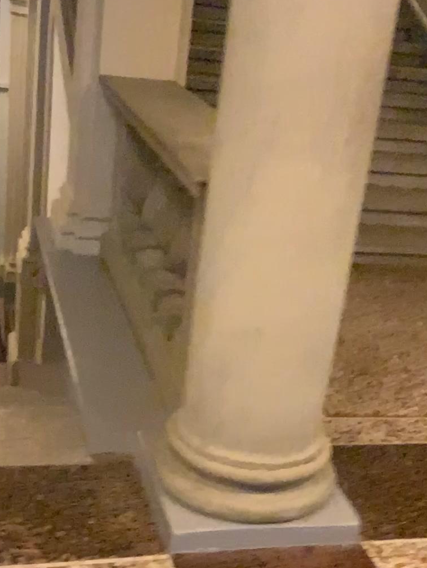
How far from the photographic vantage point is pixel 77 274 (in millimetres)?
4220

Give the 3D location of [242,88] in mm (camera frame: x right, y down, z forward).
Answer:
(67, -454, 2106)

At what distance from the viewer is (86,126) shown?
15.3 ft

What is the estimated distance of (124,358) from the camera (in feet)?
10.9

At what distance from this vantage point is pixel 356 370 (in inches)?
137

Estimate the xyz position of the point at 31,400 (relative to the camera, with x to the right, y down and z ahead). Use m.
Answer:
(-0.62, 0.40, 3.04)

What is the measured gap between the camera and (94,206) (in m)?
4.56

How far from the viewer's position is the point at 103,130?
4466mm

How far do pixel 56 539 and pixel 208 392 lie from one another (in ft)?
1.76

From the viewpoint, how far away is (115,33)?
14.0 feet

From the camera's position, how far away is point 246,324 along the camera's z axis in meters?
2.23

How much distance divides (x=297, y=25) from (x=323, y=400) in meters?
1.49

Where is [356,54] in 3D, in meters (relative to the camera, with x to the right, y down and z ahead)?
(0.32, -0.51, 2.03)

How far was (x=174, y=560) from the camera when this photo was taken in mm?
2249

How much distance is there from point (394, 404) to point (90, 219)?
202cm
